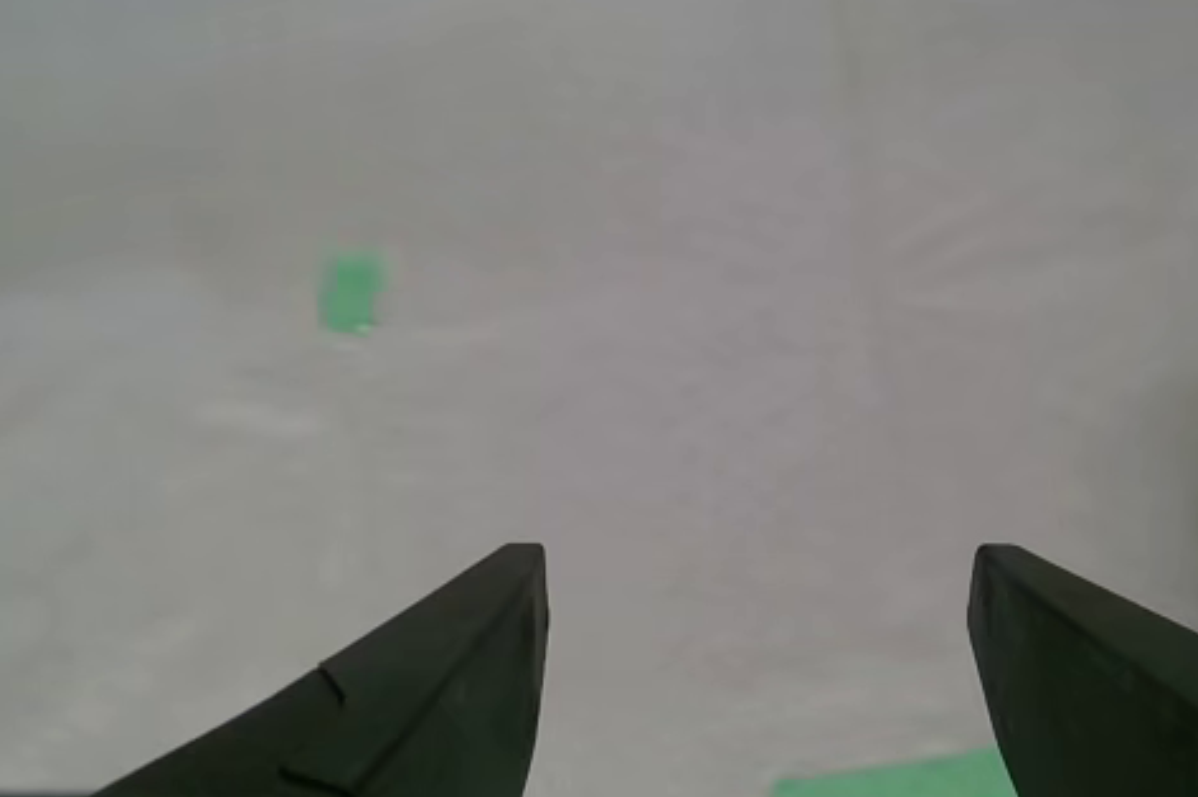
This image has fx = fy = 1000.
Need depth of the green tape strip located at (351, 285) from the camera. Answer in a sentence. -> Relative to the camera, the green tape strip located at (351, 285) sits at a depth of 33.3 centimeters.
